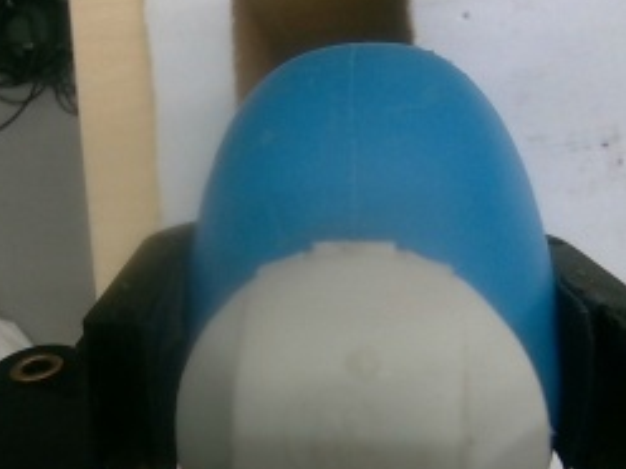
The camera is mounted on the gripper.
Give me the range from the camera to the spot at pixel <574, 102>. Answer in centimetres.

43.1

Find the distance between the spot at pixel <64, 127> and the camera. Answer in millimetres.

1263

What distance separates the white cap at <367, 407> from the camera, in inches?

2.3

